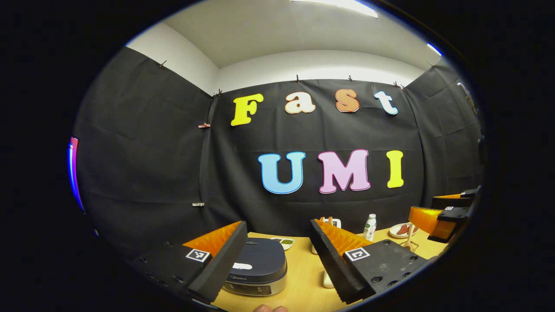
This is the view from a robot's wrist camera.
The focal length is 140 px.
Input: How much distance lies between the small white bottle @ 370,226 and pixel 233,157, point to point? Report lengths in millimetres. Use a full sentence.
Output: The segment joining the small white bottle @ 370,226 and pixel 233,157 has a length of 1076 millimetres.
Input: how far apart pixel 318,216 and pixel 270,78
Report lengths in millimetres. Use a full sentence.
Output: The straight-line distance between pixel 318,216 and pixel 270,78 is 1614 millimetres.
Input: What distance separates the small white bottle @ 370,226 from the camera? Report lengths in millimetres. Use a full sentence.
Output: The small white bottle @ 370,226 lies at roughly 512 millimetres from the camera.
